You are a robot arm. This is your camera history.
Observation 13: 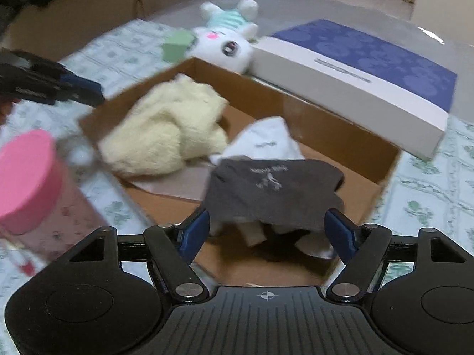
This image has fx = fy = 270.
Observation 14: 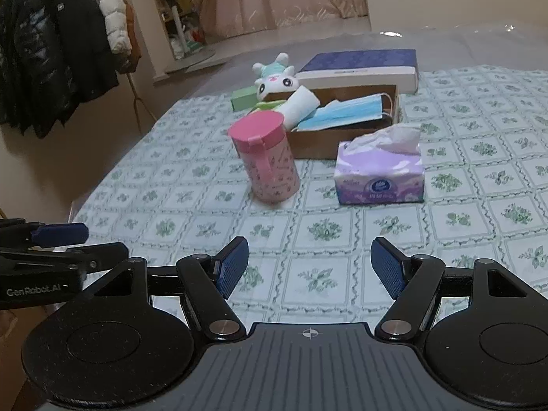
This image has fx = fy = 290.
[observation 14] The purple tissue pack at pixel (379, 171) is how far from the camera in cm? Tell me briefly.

It's about 41.8 cm away.

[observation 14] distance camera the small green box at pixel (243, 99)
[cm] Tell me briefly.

Maybe 85.7 cm.

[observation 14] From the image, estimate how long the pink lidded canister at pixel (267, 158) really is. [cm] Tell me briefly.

I make the pink lidded canister at pixel (267, 158) about 16.2 cm.

